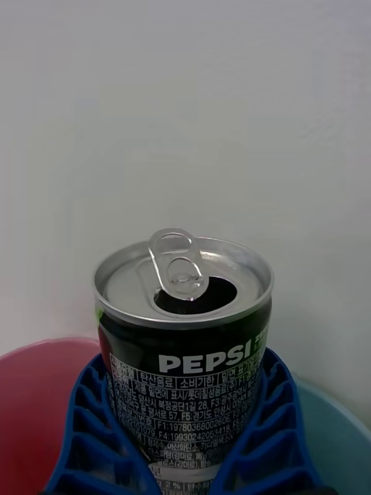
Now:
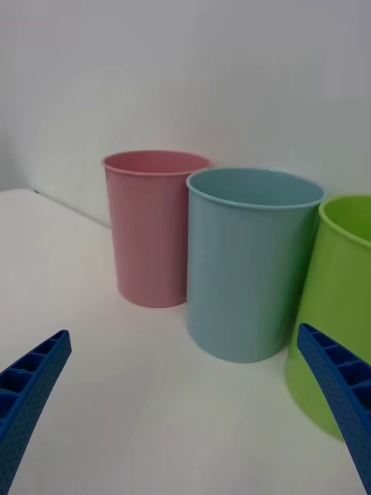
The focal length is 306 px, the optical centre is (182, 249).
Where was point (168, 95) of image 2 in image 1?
[15, 253]
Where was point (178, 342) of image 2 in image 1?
out of view
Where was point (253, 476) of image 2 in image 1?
out of view
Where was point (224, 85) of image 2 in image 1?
[103, 234]
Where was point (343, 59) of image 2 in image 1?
[327, 177]
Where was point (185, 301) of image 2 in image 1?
out of view
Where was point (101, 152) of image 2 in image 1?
out of view
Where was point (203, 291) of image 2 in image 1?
out of view
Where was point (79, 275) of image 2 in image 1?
out of view
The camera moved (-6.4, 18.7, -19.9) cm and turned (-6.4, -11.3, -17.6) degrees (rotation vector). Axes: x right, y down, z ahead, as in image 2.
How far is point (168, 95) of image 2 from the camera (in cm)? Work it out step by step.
Match in image 1: (15, 253)
Lens distortion: small
Corrected for the turn = (15, 253) rotated by (6.4, 11.3, 17.6) degrees = (95, 182)
Parallax in y = 182 - 95 = 87 px
Pixels from centre = 182 - 249 = -67 px
Depth = (focal length * move down - pixels from centre * move ahead) / parallax = (306 * 18.7 - (-67) * (-19.9)) / 87 = (5722.2 - 1333.3) / 87 = 4388.9 / 87 = 50.4 cm
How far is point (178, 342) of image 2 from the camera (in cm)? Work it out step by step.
Match in image 1: out of view, so can't triangulate
Estimated depth: about 43.9 cm
